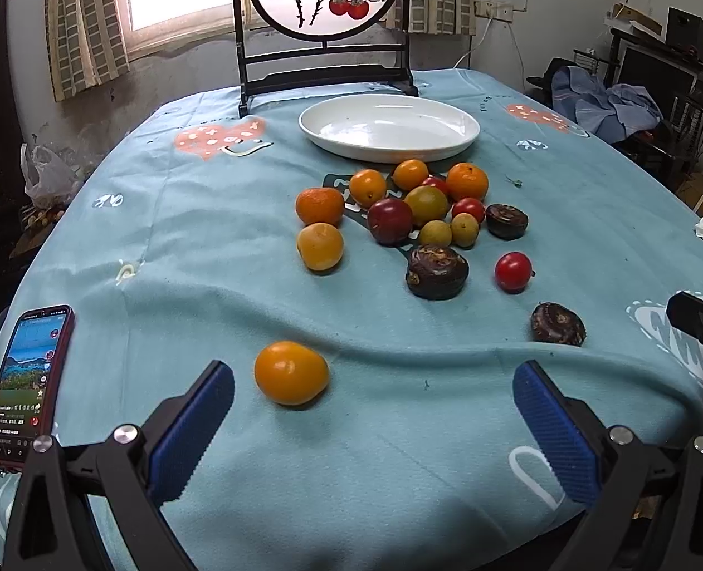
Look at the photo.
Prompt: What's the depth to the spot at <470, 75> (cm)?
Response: 74.2 cm

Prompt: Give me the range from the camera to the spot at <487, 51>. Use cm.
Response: 111.6 cm

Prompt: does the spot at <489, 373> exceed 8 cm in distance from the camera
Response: yes

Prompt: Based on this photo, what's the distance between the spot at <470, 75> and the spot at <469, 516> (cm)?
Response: 94.0 cm

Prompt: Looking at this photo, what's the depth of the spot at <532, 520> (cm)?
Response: 12.2 cm

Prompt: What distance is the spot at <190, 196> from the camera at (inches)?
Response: 14.1 in

